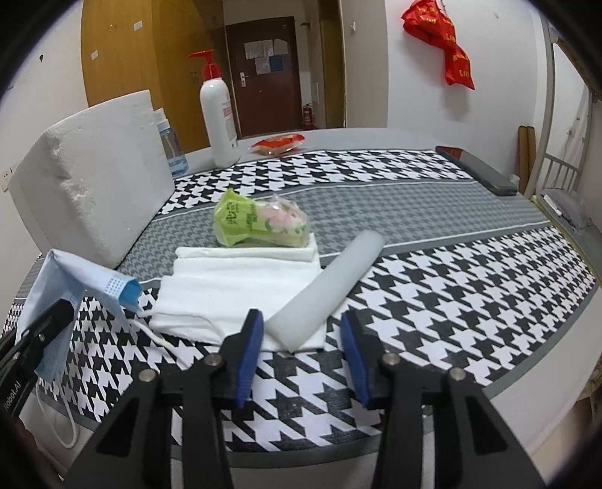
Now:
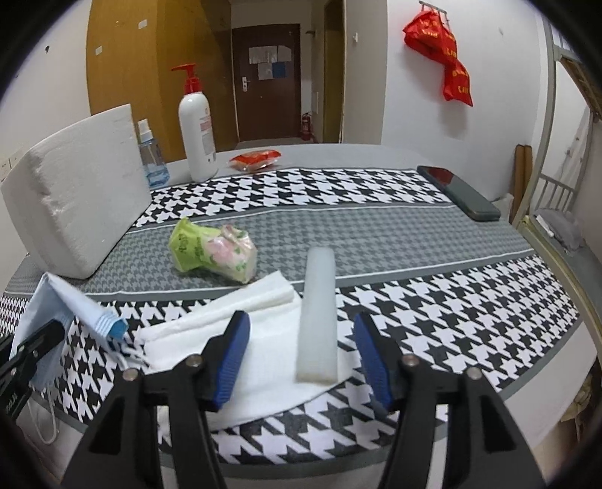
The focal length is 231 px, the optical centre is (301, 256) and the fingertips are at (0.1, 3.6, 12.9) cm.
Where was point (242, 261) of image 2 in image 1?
[300, 224]
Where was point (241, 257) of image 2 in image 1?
[299, 221]
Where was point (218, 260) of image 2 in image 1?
[274, 224]
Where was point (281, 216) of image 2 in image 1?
[322, 192]
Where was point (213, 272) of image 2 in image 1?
[265, 240]
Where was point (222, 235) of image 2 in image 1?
[276, 201]
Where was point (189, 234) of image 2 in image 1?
[239, 201]
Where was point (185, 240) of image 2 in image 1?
[235, 208]
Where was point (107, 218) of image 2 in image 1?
[130, 206]
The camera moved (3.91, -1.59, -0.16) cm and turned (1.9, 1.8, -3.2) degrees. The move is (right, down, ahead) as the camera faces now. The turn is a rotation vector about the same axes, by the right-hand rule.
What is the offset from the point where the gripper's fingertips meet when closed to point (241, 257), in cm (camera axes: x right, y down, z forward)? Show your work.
Match in image 1: (299, 221)
Lens distortion: small
With the camera's turn undone = (299, 221) rotated by (-1.9, -1.8, 3.2) degrees = (294, 229)
Disparity in x = 294 - 241 = 53 px
Pixels from centre = 294 - 301 = -7 px
Depth = (focal length * move right - pixels from centre * move ahead) / disparity = (231 * 3.91 - (-7) * (-0.16)) / 53 = (903.21 - 1.12) / 53 = 902.09 / 53 = 17.0 cm
Right of the camera = (x - centre x) * depth / focal length = (241 - 301) * 17.0 / 231 = -4.4 cm
Down from the camera = (y - centre y) * depth / focal length = (257 - 256) * 17.0 / 231 = 0.1 cm
From the fingertips = (right, down, depth) - fingertips = (-4.4, 0.1, 17.0) - (0.1, 3.6, 12.9) = (-4.5, -3.5, 4.1) cm
Would closing now pinch that exact spot? no
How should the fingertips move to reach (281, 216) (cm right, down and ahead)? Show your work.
Match in image 1: (322, 192)
Lens distortion: small
With the camera's turn undone = (322, 192) rotated by (-1.9, -1.8, 3.2) degrees = (318, 201)
Disparity in x = 318 - 281 = 37 px
Pixels from centre = 318 - 301 = 17 px
Depth = (focal length * move right - pixels from centre * move ahead) / disparity = (231 * 3.91 - 17 * (-0.16)) / 37 = (903.21 - (-2.72)) / 37 = 905.93 / 37 = 24.5 cm
Right of the camera = (x - centre x) * depth / focal length = (281 - 301) * 24.5 / 231 = -2.1 cm
Down from the camera = (y - centre y) * depth / focal length = (216 - 256) * 24.5 / 231 = -4.2 cm
From the fingertips = (right, down, depth) - fingertips = (-2.1, -4.2, 24.5) - (0.1, 3.6, 12.9) = (-2.2, -7.8, 11.6) cm
Would closing now pinch that exact spot? no
